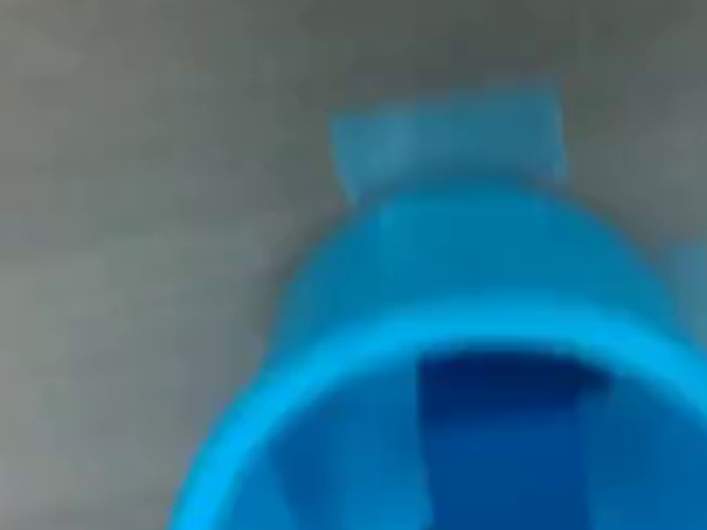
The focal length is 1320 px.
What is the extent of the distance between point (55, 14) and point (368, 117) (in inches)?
2.45

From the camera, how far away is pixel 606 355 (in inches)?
7.42

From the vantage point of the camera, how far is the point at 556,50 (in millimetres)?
245

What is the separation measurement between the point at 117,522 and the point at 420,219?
0.103 metres

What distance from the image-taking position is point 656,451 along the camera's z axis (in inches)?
10.06

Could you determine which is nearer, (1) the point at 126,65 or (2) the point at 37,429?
(1) the point at 126,65

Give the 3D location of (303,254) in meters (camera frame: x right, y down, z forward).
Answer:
(-0.010, -0.002, 0.264)

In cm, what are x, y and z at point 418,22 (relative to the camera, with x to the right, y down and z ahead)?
(1.2, -4.5, 24.4)

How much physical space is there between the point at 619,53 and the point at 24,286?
0.416 feet

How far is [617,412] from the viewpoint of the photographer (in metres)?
0.263

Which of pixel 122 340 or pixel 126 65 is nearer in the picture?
pixel 126 65

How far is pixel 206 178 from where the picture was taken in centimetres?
25.8

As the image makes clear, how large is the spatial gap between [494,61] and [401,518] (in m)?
0.097

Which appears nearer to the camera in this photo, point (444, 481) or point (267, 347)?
point (444, 481)

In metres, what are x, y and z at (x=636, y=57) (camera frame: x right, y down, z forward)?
(0.053, -0.039, 0.245)

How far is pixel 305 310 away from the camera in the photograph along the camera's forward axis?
9.05 inches

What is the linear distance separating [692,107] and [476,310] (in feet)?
0.272

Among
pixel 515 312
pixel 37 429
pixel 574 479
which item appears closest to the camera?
pixel 515 312

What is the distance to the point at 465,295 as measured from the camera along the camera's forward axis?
0.641 feet

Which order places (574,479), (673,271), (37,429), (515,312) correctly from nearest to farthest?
(515,312) < (574,479) < (673,271) < (37,429)

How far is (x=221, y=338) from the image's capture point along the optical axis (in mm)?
272

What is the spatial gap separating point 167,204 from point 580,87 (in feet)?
0.274

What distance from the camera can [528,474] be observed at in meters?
0.242
